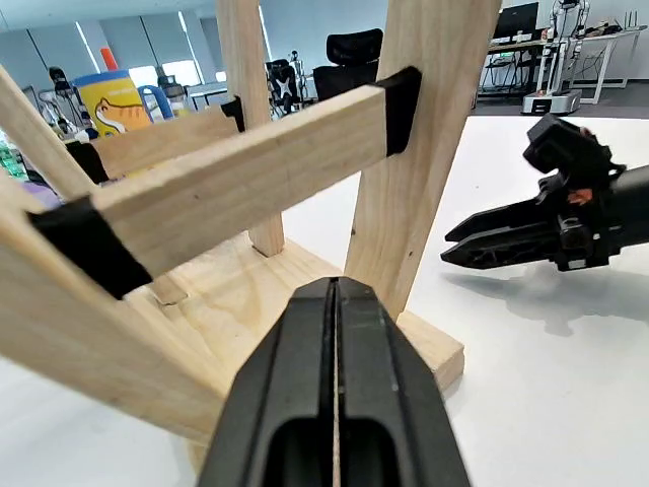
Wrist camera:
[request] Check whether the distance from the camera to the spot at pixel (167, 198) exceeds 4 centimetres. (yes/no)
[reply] yes
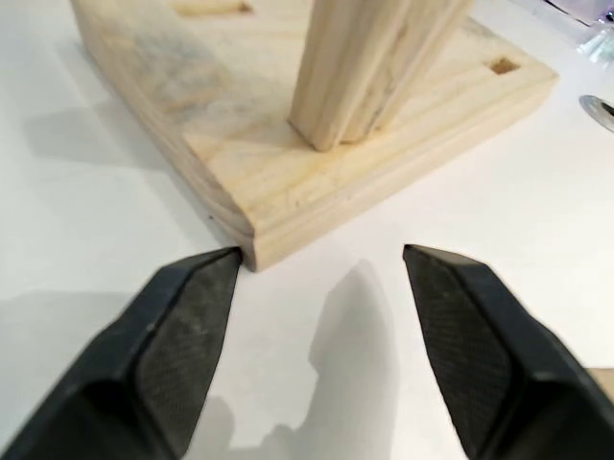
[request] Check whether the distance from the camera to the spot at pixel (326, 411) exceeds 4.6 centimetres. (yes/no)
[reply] yes
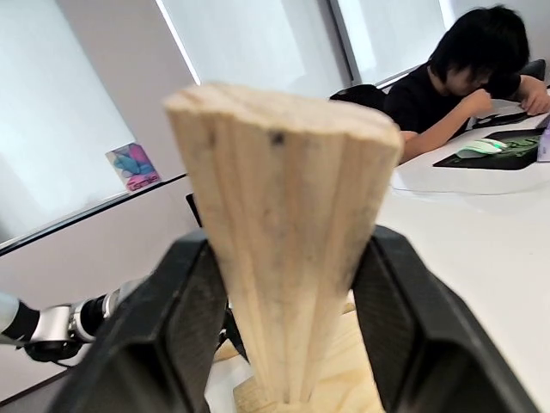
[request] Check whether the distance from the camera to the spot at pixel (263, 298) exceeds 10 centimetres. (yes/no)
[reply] no
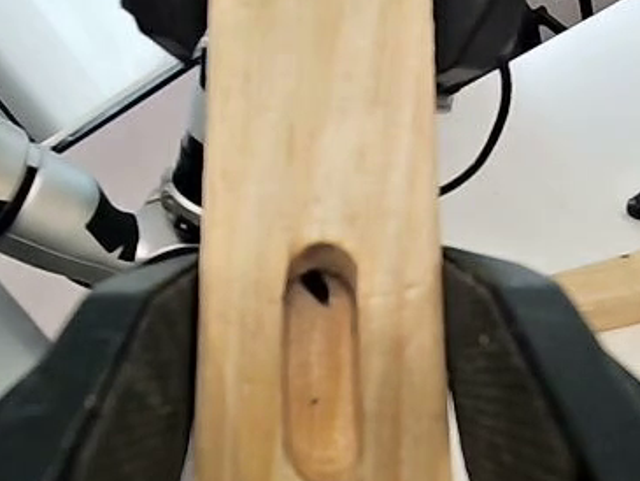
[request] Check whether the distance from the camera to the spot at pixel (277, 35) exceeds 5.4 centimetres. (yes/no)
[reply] yes
